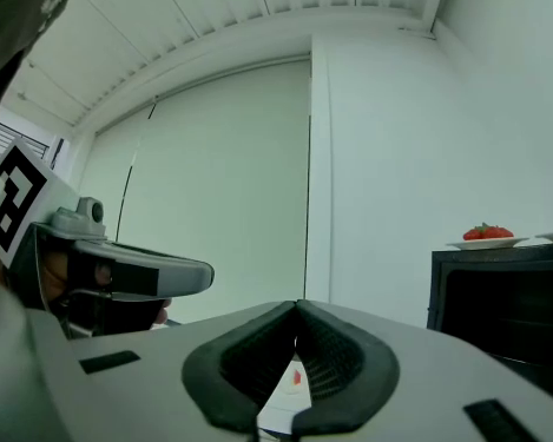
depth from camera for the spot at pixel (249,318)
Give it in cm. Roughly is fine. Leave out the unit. 8
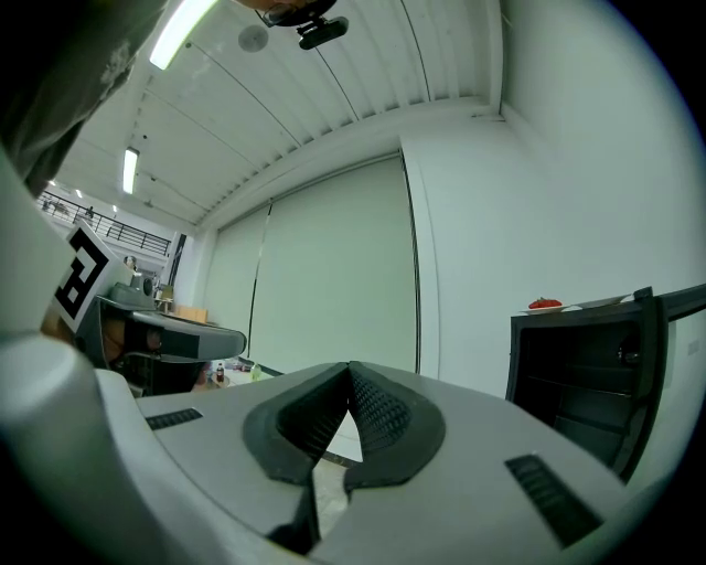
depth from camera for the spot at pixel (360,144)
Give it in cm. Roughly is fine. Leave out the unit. 131
